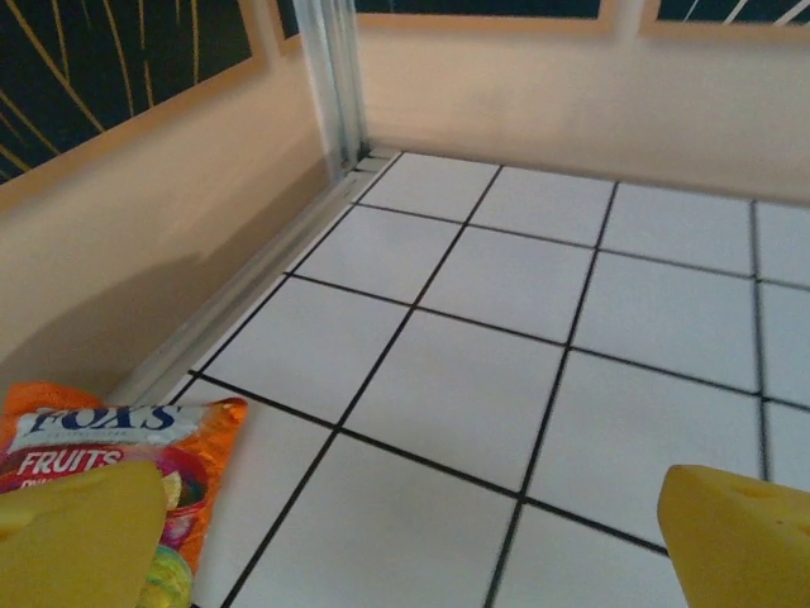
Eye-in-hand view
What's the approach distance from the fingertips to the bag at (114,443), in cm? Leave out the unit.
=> 10.6
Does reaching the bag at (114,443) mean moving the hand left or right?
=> left
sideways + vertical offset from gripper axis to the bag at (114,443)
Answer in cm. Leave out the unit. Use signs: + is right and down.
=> [-13.4, 8.5]
